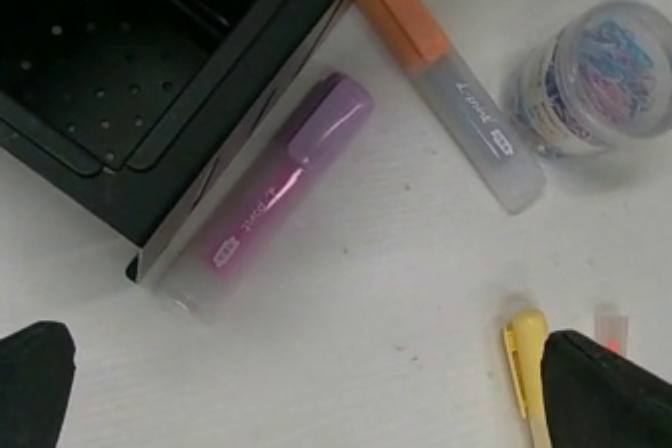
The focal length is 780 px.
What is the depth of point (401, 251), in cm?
33.2
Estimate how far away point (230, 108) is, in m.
0.187
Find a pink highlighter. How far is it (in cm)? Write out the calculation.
Position in the image: (336, 106)
Endpoints: (180, 303), (356, 84)
Apparent size = √((356 - 180)² + (303 - 84)²) = 281 px
Physical size ≈ 11.3 cm
Depth = focal length × physical size / apparent size = 780 × 11.3 / 281 = 31.4 cm
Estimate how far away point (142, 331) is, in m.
0.301
